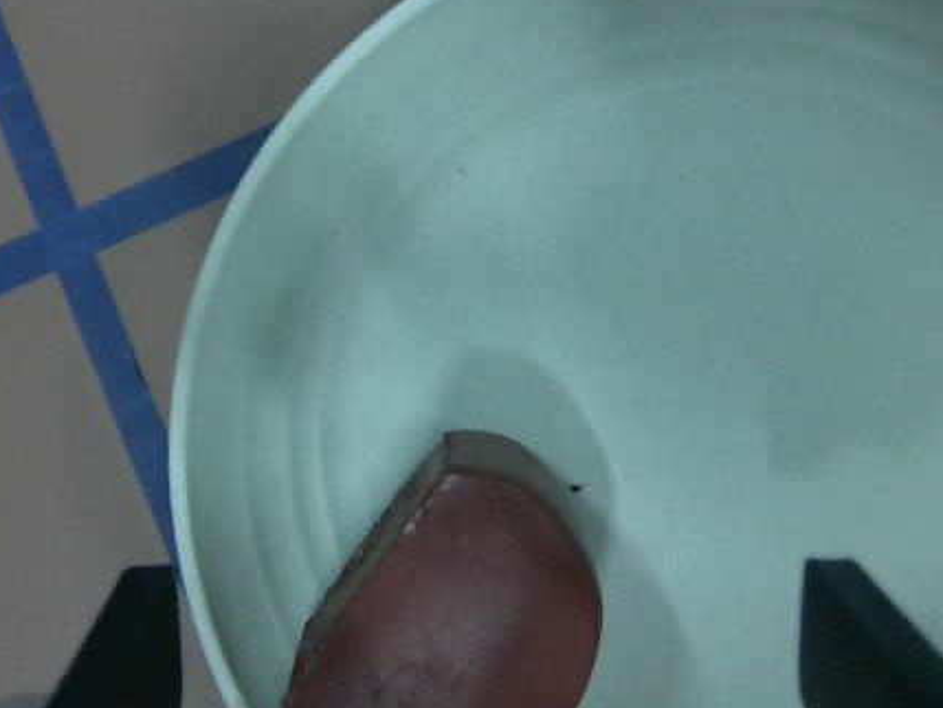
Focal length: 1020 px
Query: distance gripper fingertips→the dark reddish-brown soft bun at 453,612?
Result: 0.9 cm
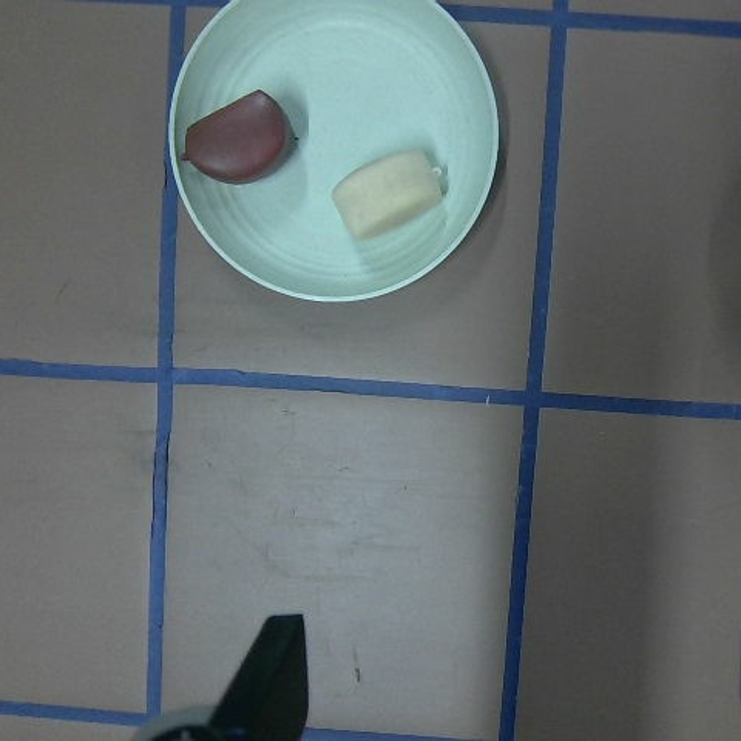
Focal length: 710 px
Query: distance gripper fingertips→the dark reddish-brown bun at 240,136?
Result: 35.2 cm
